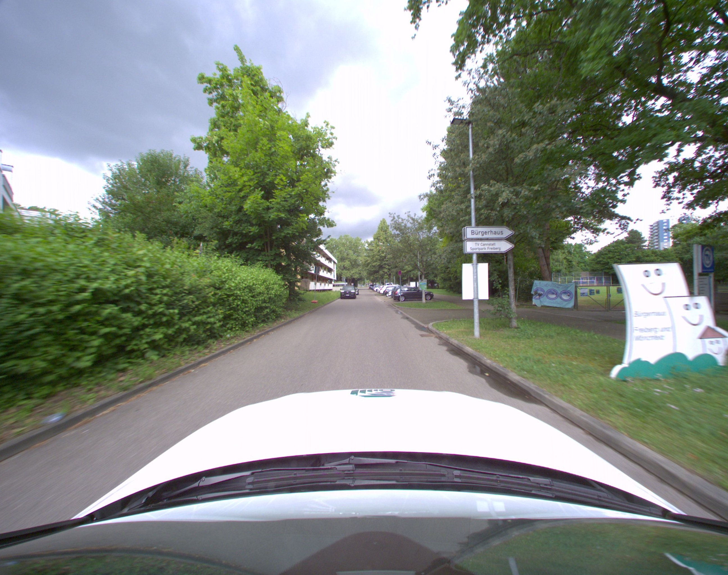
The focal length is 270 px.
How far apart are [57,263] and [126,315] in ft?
3.93

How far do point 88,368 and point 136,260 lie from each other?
2.10 metres

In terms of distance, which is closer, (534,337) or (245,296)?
(534,337)

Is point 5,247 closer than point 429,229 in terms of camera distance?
Yes

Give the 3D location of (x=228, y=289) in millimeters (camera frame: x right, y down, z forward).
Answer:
(-3983, 113, 7709)

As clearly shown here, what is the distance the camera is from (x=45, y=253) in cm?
348

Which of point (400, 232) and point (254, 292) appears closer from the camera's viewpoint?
point (254, 292)

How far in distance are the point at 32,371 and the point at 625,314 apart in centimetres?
813

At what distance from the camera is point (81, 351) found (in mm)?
3849

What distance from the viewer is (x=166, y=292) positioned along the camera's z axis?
17.2 ft

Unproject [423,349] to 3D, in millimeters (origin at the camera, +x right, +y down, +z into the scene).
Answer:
(1364, 1567, 6803)

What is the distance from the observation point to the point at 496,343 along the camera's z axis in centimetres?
676

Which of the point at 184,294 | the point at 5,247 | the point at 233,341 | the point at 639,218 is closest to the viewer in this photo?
the point at 5,247

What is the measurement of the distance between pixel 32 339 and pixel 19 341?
99 mm

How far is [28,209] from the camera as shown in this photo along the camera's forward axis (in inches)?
186

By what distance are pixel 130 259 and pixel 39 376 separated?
2.45 metres

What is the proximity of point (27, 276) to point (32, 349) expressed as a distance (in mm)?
869

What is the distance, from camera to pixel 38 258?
11.5ft

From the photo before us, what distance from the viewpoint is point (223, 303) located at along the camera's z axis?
747cm

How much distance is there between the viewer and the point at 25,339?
305 centimetres

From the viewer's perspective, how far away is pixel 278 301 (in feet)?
39.5

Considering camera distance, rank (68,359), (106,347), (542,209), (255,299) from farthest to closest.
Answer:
(255,299)
(542,209)
(106,347)
(68,359)

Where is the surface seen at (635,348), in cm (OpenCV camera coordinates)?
(424, 99, 434)
